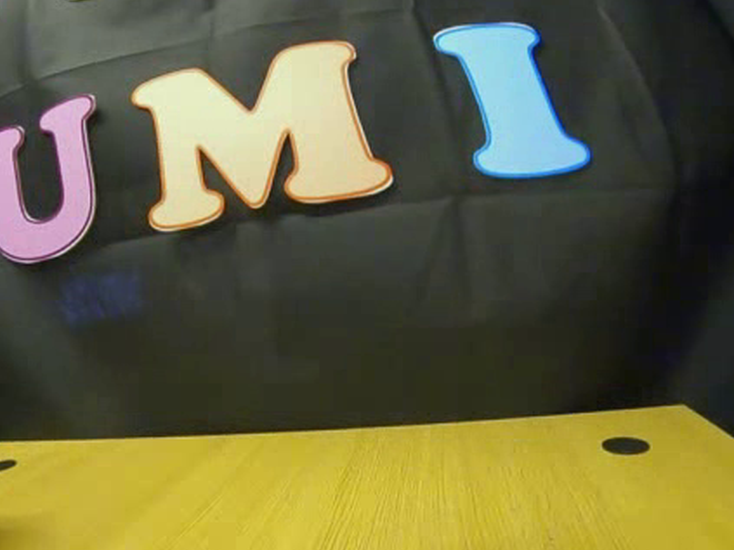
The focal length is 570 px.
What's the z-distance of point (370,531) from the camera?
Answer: ~39.4 centimetres
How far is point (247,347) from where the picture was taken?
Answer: ~75.3 centimetres
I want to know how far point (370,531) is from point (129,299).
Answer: ~55.5 centimetres
